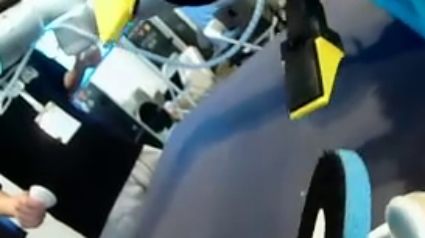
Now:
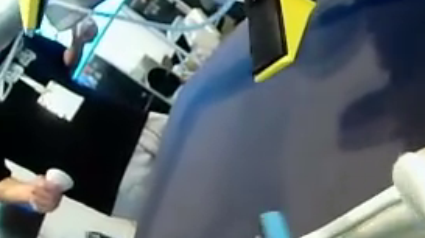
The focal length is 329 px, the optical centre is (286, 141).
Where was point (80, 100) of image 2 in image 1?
[77, 124]
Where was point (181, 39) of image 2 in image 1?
[175, 76]
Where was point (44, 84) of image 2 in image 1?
[43, 104]
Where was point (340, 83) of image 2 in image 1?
[336, 132]
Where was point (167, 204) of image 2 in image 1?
[160, 236]
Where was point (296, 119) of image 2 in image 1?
[294, 163]
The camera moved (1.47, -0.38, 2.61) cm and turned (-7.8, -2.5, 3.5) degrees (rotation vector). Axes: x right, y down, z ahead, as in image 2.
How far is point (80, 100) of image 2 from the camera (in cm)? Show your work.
Match in image 1: (77, 124)
Lens distortion: too large to triangulate
Depth by eye ≈ 83.3 cm
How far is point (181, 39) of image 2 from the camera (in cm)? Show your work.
Match in image 1: (175, 76)
Lens distortion: too large to triangulate
Depth by eye ≈ 355.0 cm
